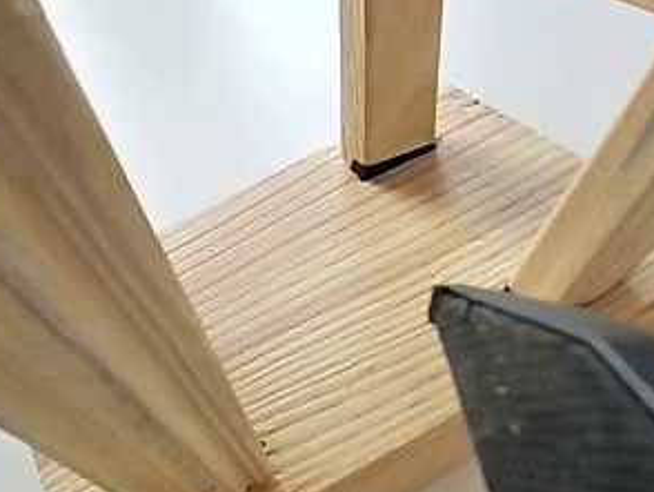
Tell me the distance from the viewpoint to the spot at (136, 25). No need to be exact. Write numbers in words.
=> eighteen inches
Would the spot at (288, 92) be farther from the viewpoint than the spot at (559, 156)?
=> yes
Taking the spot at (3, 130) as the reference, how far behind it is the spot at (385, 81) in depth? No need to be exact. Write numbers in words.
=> seven inches
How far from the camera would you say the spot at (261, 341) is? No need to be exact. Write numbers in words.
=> nine inches
